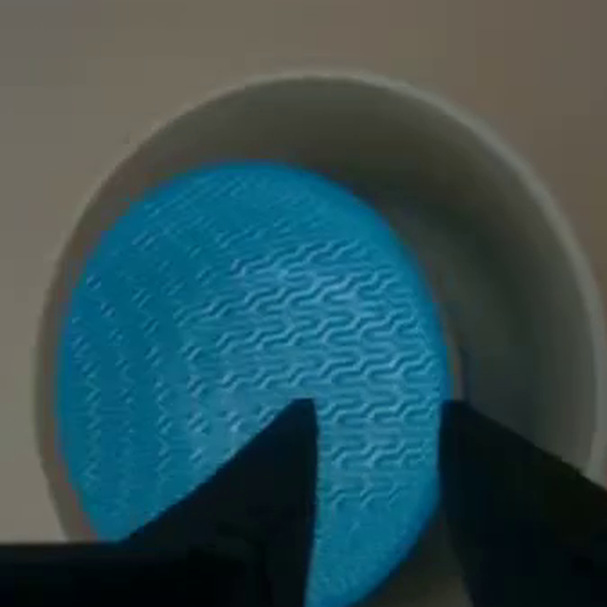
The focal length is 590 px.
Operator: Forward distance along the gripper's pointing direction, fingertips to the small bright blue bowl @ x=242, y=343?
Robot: approx. 3.4 centimeters
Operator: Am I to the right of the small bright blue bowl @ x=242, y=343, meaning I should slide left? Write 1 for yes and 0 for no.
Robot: 1
